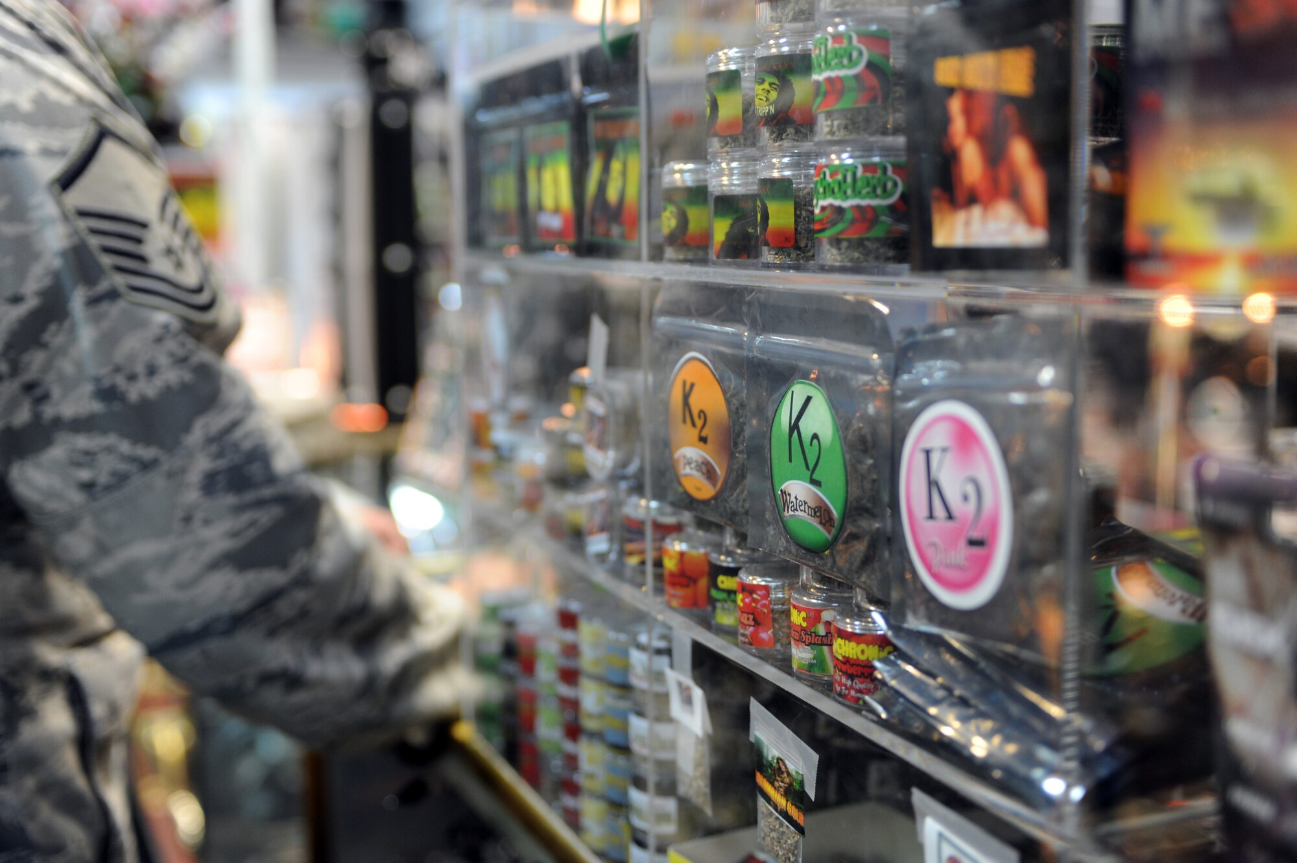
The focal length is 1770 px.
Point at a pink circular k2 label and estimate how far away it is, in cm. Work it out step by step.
Position in the image: (956, 504)
Edge pixels: (945, 403), (966, 608)
Size in pixels = sqrt((966 - 945)**2 + (608 - 403)**2) = 206 px
Physical size ~ 7.7 cm
Depth = focal length * physical size / size in pixels = 1770 * 7.7 / 206 = 66.2 cm
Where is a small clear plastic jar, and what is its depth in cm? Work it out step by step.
Position in the image: (862, 206)
Edge pixels: (862, 271), (864, 139)
Size in pixels = sqrt((864 - 862)**2 + (271 - 139)**2) = 132 px
Physical size ~ 5.2 cm
Depth = focal length * physical size / size in pixels = 1770 * 5.2 / 132 = 69.7 cm
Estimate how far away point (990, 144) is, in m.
0.65
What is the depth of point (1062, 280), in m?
0.62
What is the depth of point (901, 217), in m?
0.70
